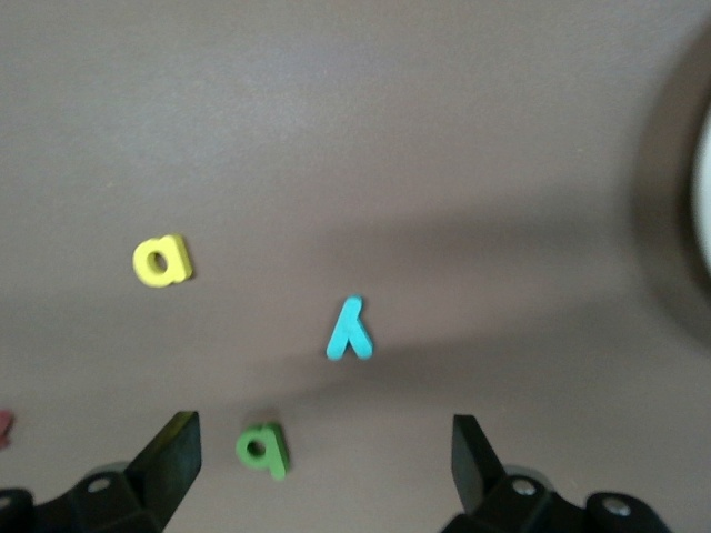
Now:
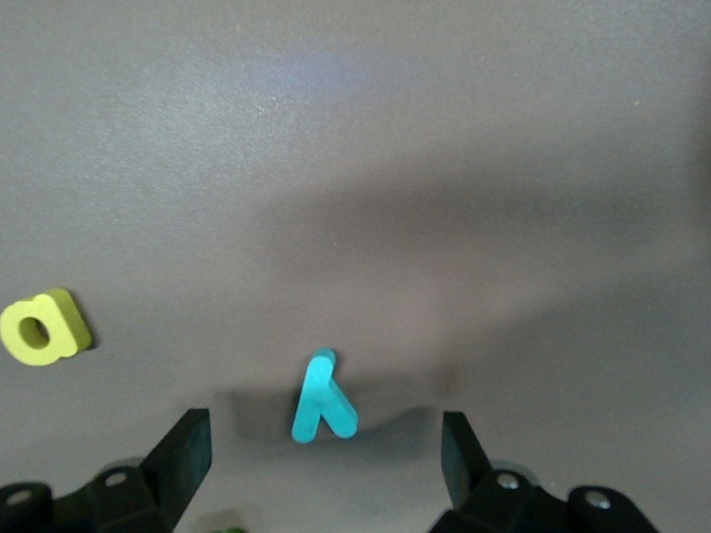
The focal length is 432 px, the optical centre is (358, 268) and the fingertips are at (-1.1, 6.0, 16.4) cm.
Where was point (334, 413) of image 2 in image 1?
[358, 340]
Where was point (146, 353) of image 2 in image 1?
[229, 286]
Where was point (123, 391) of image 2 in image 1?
[210, 312]
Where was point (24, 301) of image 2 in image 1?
[154, 239]
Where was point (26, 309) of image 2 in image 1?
[154, 245]
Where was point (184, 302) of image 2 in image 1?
[261, 255]
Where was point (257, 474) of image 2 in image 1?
[296, 381]
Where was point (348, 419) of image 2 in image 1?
[367, 346]
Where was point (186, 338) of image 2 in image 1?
[259, 278]
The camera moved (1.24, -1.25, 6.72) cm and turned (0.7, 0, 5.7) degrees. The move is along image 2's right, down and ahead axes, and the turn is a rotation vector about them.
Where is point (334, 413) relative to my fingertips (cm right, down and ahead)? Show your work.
Same point in image 1: (358, 340)
Lens distortion: small
Corrected for the turn = (358, 340) rotated by (-0.7, 0, -5.7) degrees = (365, 345)
Shift in y = 345 - 413 = -68 px
Pixels from centre = 345 - 268 = 77 px
Depth = (focal length × move down - pixels from centre × move ahead) / shift = (432 × (-1.25) - 77 × 6.72) / (-68) = (-540 - 517.44) / (-68) = -1057.44 / (-68) = 15.6 cm
Right of the camera = (x - centre x) × depth / focal length = (334 - 358) × 15.6 / 432 = -0.9 cm
Down from the camera = (y - centre y) × depth / focal length = (413 - 268) × 15.6 / 432 = 5.2 cm
From the fingertips = (right, down, depth) - fingertips = (-0.9, 5.2, 15.6) - (-1.1, 6.0, 16.4) = (0.2, -0.8, -0.8) cm
Between the fingers? yes
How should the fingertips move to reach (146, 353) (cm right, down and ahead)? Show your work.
Same point in image 1: (229, 286)
Lens distortion: small
Corrected for the turn = (229, 286) rotated by (-0.7, 0, -5.7) degrees = (232, 304)
Shift in x = 232 - 146 = 86 px
Pixels from centre = 232 - 358 = -126 px
Depth = (focal length × move right - pixels from centre × move ahead) / shift = (432 × 1.24 - (-126) × 6.72) / 86 = (535.68 - (-846.72)) / 86 = 1382.4 / 86 = 16.1 cm
Right of the camera = (x - centre x) × depth / focal length = (146 - 358) × 16.1 / 432 = -7.9 cm
Down from the camera = (y - centre y) × depth / focal length = (353 - 268) × 16.1 / 432 = 3.2 cm
From the fingertips = (right, down, depth) - fingertips = (-7.9, 3.2, 16.1) - (-1.1, 6.0, 16.4) = (-6.8, -2.8, -0.3) cm
Between the fingers? no
